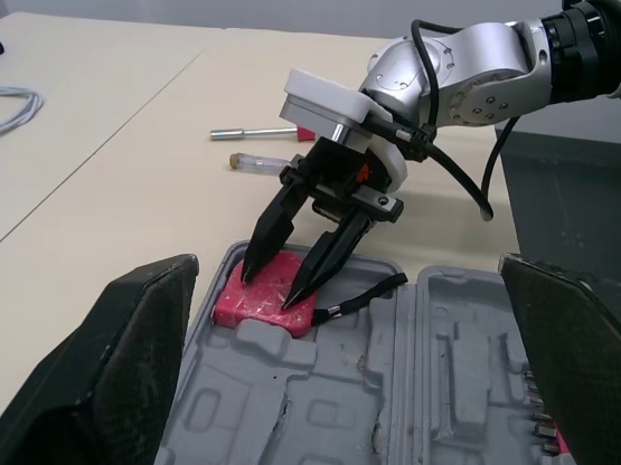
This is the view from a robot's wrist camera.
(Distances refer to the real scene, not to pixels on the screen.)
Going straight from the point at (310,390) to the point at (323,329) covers 40 mm.
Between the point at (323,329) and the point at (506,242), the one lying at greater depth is the point at (506,242).
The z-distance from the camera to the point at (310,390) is 239 mm.
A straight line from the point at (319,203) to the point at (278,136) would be 182 mm long.
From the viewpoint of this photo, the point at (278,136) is 447 mm away.
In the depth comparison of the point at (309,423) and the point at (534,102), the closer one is the point at (309,423).
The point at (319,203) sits 288 mm from the camera.
